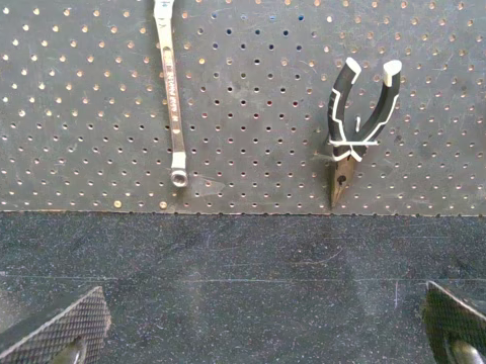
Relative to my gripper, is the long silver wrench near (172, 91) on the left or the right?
Left
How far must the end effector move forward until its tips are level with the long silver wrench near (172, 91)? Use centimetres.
23.7 centimetres
